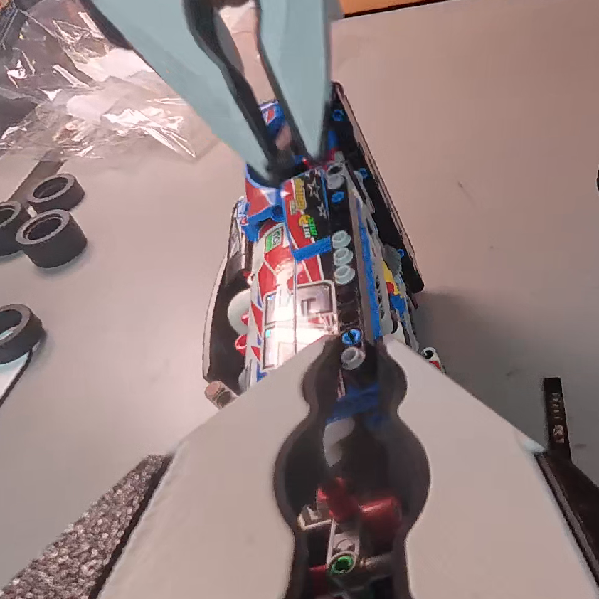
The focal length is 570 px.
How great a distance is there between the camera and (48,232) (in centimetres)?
48.6

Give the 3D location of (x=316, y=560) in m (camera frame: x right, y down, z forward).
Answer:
(0.004, 0.062, 0.126)

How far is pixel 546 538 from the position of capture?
2.84 inches

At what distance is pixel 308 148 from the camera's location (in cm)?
15.9

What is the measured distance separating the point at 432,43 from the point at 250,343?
1.612 feet

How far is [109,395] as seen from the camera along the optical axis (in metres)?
0.346

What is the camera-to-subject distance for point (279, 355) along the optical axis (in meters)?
0.168

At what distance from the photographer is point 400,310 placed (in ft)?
0.710

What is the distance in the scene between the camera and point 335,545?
12.1 cm

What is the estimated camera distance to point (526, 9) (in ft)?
1.906

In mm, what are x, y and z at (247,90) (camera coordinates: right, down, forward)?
(-12, -52, 167)

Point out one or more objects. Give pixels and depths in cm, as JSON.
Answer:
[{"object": "car", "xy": [312, 281], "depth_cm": 17.6}]
